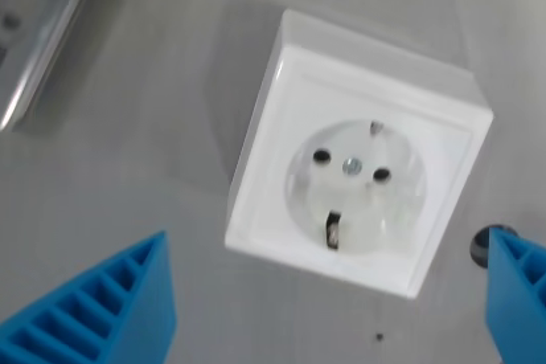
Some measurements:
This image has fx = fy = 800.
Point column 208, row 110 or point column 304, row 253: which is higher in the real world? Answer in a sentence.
The one that's higher is point column 304, row 253.
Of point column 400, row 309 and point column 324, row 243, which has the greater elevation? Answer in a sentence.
The one that's higher is point column 324, row 243.
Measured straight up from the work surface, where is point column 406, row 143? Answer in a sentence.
Relative to the work surface, the height of point column 406, row 143 is 47 millimetres.
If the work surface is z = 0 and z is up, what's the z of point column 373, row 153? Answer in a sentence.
Measured up from the work surface, point column 373, row 153 is at 34 millimetres.
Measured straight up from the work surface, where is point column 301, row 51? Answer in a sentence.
Point column 301, row 51 is 45 millimetres above the work surface.
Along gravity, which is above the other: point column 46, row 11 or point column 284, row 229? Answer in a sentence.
Of point column 46, row 11 and point column 284, row 229, point column 284, row 229 is higher.
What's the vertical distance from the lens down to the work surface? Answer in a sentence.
The camera is 259 millimetres above the work surface.
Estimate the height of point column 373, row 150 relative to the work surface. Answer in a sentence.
Measured up from the work surface, point column 373, row 150 is at 34 millimetres.
